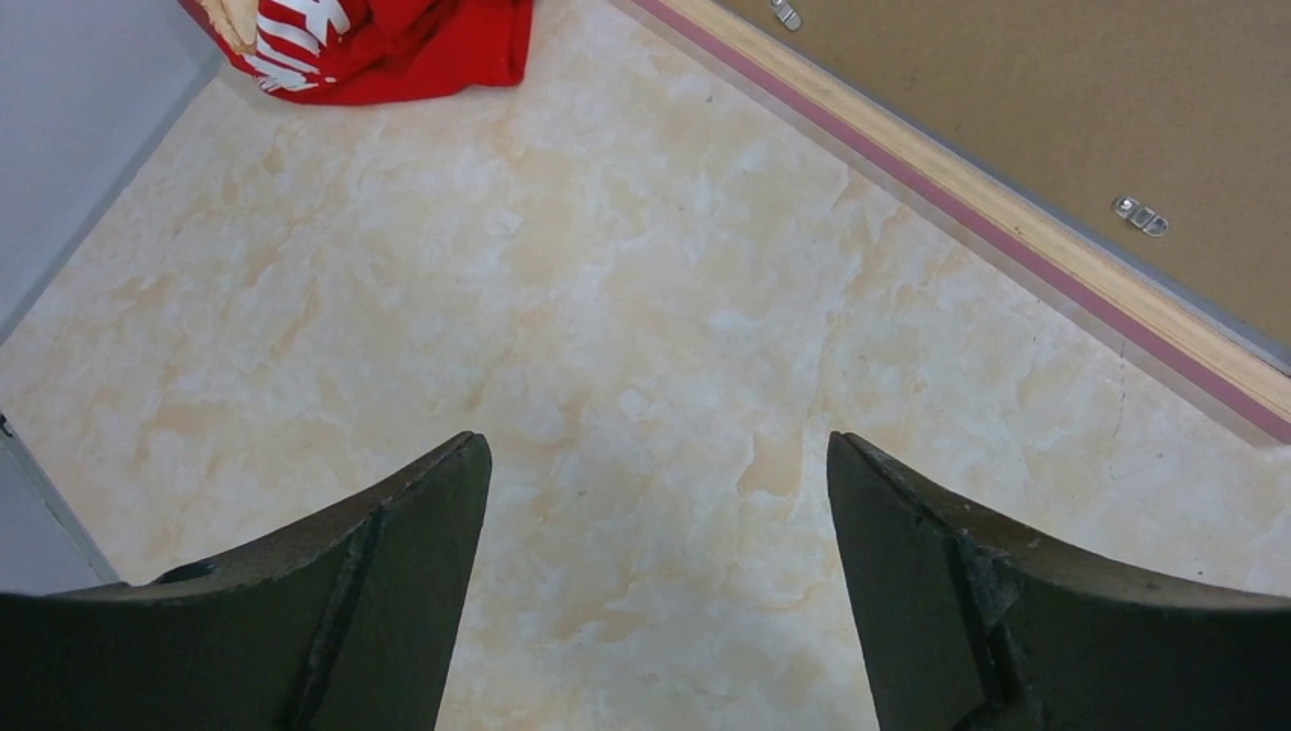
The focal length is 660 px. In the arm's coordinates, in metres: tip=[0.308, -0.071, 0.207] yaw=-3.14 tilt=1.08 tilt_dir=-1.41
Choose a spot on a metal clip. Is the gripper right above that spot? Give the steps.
Metal clip: pixel (1145, 220)
Where the gripper would land: (763, 471)
Error right in the picture ≈ 0.179 m
Error up in the picture ≈ 0.114 m
Picture right, in the arm's axes = (cos(yaw), sin(yaw)) = (cos(-3.14), sin(-3.14)) = (-1.000, -0.002)
Picture up, in the arm's axes = (-sin(yaw), cos(yaw)) = (0.002, -1.000)
Move = error right × picture right + error up × picture up = 0.179 × (-1.000, -0.002) + 0.114 × (0.002, -1.000) = (-0.179, -0.114) m
Goal = tip + move = (0.308, -0.071) + (-0.179, -0.114) = (0.129, -0.185) m
Length of the move = √((-0.179)² + (-0.114)²) = 0.212 m
Lined up (within 0.02 m)? 0.212 ≥ 0.02, so no
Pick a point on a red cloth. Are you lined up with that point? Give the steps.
Red cloth: pixel (419, 49)
Where the gripper would land: (763, 471)
Error right in the picture ≈ -0.190 m
Error up in the picture ≈ 0.244 m
Picture right, in the arm's axes = (cos(yaw), sin(yaw)) = (cos(-3.14), sin(-3.14)) = (-1.000, -0.002)
Picture up, in the arm's axes = (-sin(yaw), cos(yaw)) = (0.002, -1.000)
Move = error right × picture right + error up × picture up = -0.190 × (-1.000, -0.002) + 0.244 × (0.002, -1.000) = (0.190, -0.244) m
Goal = tip + move = (0.308, -0.071) + (0.190, -0.244) = (0.498, -0.315) m
Length of the move = √(0.190² + (-0.244)²) = 0.309 m
Lined up (within 0.02 m)? 0.309 ≥ 0.02, so no
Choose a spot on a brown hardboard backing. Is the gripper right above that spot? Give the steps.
Brown hardboard backing: pixel (1104, 98)
Where the gripper would land: (763, 471)
Error right in the picture ≈ 0.168 m
Error up in the picture ≈ 0.177 m
Picture right, in the arm's axes = (cos(yaw), sin(yaw)) = (cos(-3.14), sin(-3.14)) = (-1.000, -0.002)
Picture up, in the arm's axes = (-sin(yaw), cos(yaw)) = (0.002, -1.000)
Move = error right × picture right + error up × picture up = 0.168 × (-1.000, -0.002) + 0.177 × (0.002, -1.000) = (-0.168, -0.177) m
Goal = tip + move = (0.308, -0.071) + (-0.168, -0.177) = (0.140, -0.248) m
Length of the move = √((-0.168)² + (-0.177)²) = 0.244 m
Lined up (within 0.02 m)? 0.244 ≥ 0.02, so no
